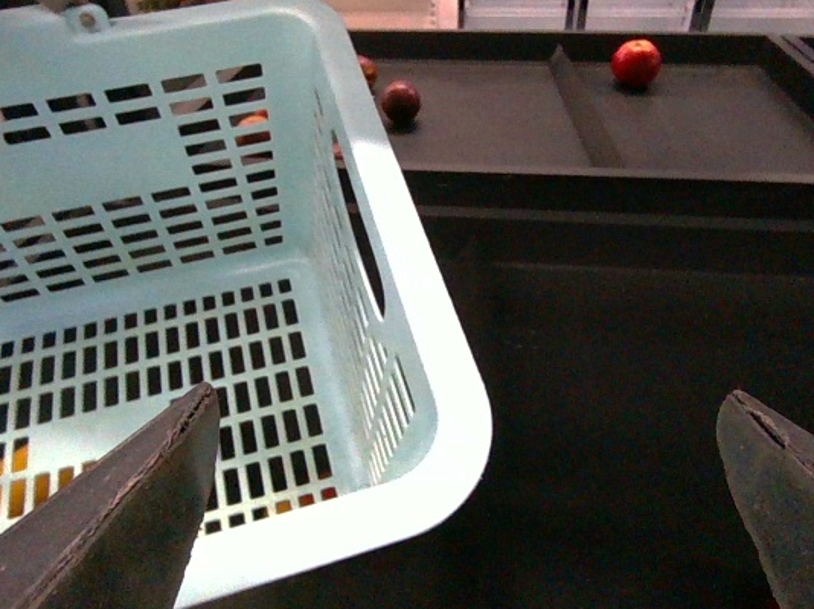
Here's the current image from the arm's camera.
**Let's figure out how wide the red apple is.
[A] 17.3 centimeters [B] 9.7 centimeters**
B

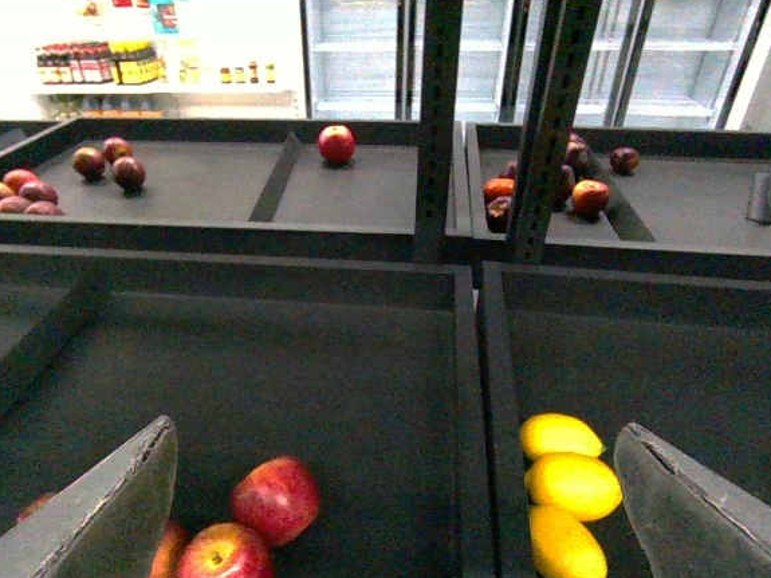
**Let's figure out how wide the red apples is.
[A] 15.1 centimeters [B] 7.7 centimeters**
B

